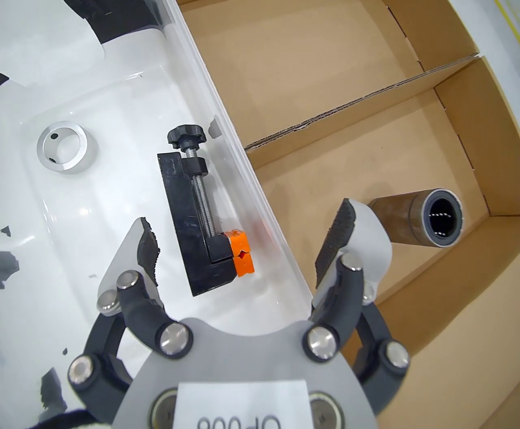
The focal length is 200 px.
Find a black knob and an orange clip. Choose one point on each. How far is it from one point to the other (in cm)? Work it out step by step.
Black knob: at (183, 137), depth ≈ 16.4 cm
Orange clip: at (241, 249), depth ≈ 14.7 cm
Gap across the image ≈ 10.2 cm
Depth gap = 16.4 - 14.7 = 1.7 cm
Total distance = sqrt(gap across the image^2 + depth gap^2) = sqrt(10.2^2 + 1.7^2) = 10.3 cm
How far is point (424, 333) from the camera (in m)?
0.164
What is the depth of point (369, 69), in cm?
23.8
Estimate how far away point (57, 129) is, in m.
0.183
